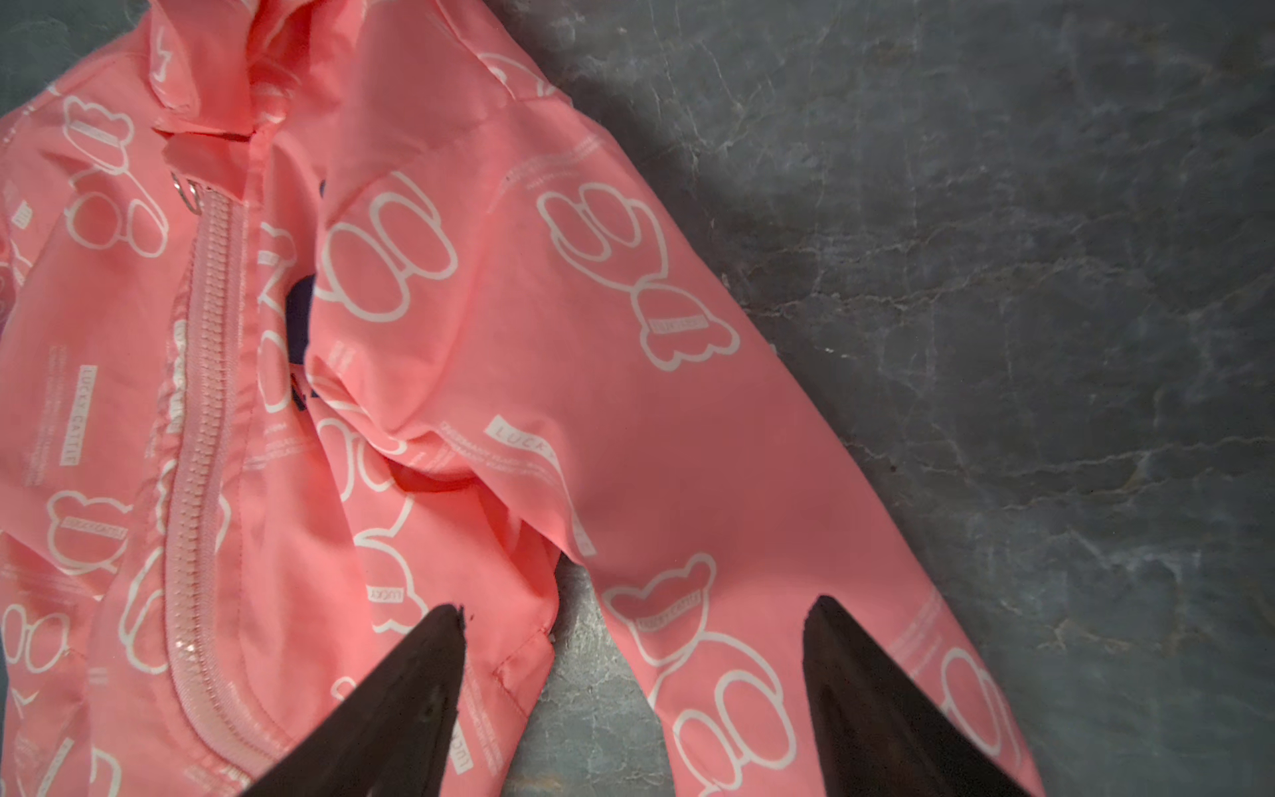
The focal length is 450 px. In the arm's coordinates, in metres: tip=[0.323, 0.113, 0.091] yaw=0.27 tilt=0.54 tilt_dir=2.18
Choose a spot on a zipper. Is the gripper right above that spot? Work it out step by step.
Zipper: at (223, 723)
Going straight down, the gripper lands at: (651, 587)
Gap right in the image ≈ -0.152 m
Gap up in the image ≈ -0.060 m
Image right, in the arm's axes = (cos(yaw), sin(yaw)) = (cos(0.27), sin(0.27)) = (0.964, 0.267)
Image up, in the arm's axes = (-sin(yaw), cos(yaw)) = (-0.267, 0.964)
Move = gap right × image right + gap up × image up = -0.152 × (0.964, 0.267) + (-0.060) × (-0.267, 0.964) = (-0.131, -0.098) m
Target = tip + move = (0.323, 0.113) + (-0.131, -0.098) = (0.192, 0.015) m
Length of the move = √((-0.131)² + (-0.098)²) = 0.164 m
Lined up (within 0.02 m)? 0.164 ≥ 0.02, so no
